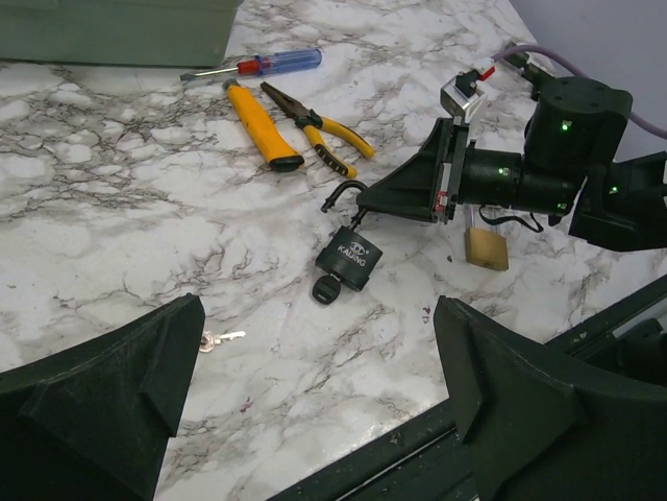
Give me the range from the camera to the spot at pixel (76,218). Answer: In camera coordinates, the spot at pixel (76,218) has a depth of 14.6 in.
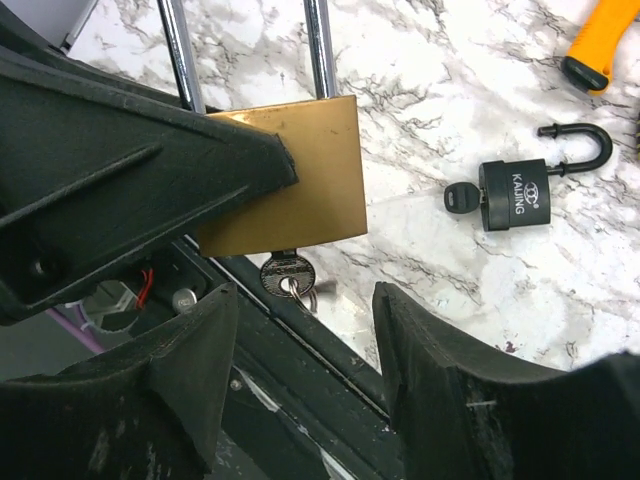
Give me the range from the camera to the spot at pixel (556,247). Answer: In camera coordinates, the spot at pixel (556,247) has a depth of 12.6 in.
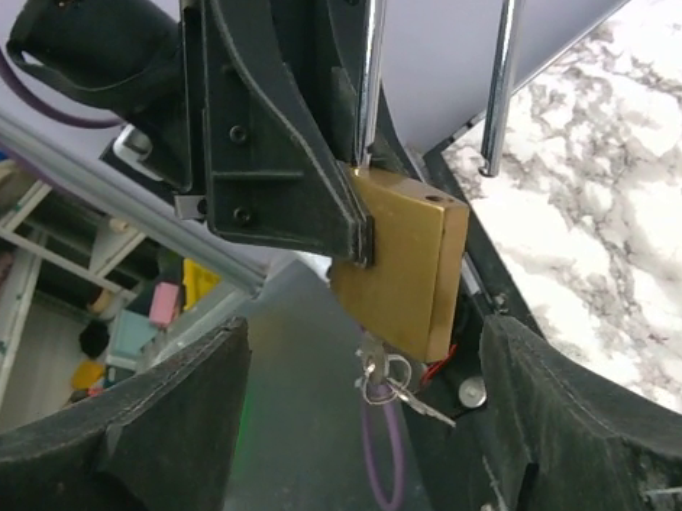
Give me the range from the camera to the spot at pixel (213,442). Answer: In camera coordinates, the spot at pixel (213,442) has a depth of 4.8 in.
